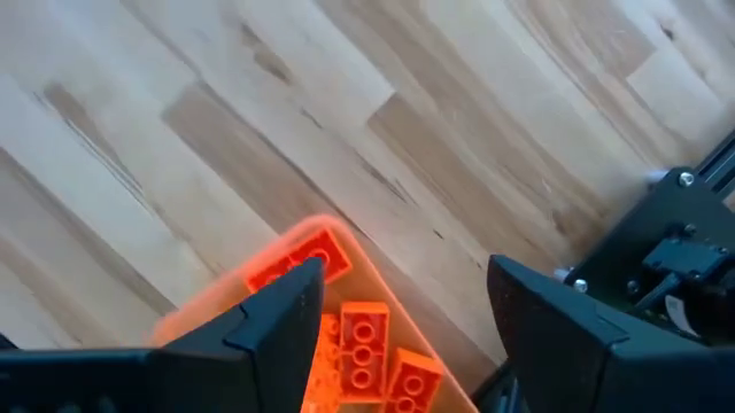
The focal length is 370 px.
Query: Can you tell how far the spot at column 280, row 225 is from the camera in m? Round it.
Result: 0.26 m
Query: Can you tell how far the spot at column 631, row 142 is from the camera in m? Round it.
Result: 0.28 m
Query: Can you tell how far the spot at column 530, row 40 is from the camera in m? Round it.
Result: 0.27 m
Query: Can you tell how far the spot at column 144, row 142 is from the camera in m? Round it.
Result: 0.25 m
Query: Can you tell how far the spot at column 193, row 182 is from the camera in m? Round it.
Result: 0.26 m
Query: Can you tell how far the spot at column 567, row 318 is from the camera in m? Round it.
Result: 0.07 m
